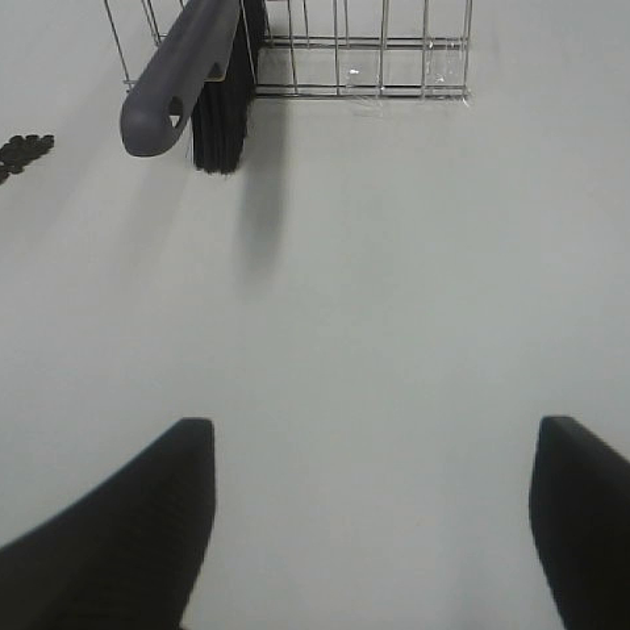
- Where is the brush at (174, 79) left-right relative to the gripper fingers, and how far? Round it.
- left by 5 cm
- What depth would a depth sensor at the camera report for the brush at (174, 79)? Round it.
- 17 cm
